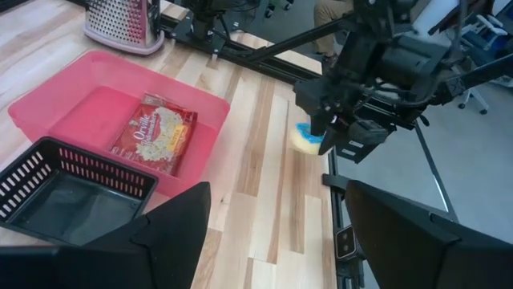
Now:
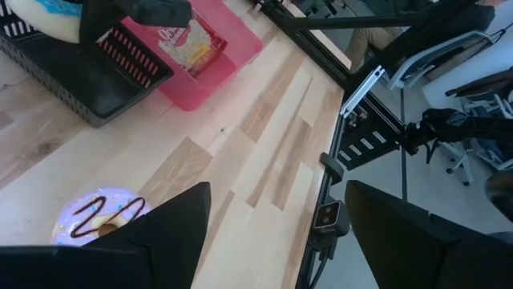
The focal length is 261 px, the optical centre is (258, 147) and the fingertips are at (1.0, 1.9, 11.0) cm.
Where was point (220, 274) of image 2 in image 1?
out of view
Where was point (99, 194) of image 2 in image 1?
out of view
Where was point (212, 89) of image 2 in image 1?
[201, 170]
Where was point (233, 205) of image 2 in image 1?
[256, 269]
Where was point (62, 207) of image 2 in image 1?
out of view
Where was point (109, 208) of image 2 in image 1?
out of view
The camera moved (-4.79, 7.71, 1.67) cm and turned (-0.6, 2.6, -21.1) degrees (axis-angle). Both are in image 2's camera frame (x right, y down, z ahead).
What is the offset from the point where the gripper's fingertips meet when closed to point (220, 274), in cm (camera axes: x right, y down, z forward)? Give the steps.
Match in image 1: out of view, so can't triangulate
Estimated depth ≈ 29.5 cm
Right of the camera ≈ -4.4 cm
Down from the camera ≈ 14.5 cm
From the fingertips = (right, down, depth) - fingertips = (-4.4, 14.5, 29.5) - (1.0, 1.9, 11.0) = (-5.4, 12.6, 18.5) cm
If I closed now, would that point be between the fingertips? no
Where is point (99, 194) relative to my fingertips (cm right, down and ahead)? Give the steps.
Match in image 1: out of view, so can't triangulate
Estimated depth ≈ 23.7 cm
Right of the camera ≈ -14.6 cm
Down from the camera ≈ 4.3 cm
From the fingertips = (right, down, depth) - fingertips = (-14.6, 4.3, 23.7) - (1.0, 1.9, 11.0) = (-15.6, 2.4, 12.7) cm
If I closed now, would that point be between the fingertips? no
